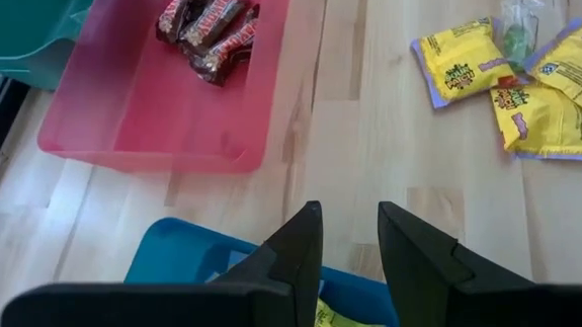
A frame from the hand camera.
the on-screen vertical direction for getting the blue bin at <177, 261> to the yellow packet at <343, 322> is down
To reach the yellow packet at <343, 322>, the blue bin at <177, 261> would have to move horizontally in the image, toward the right.
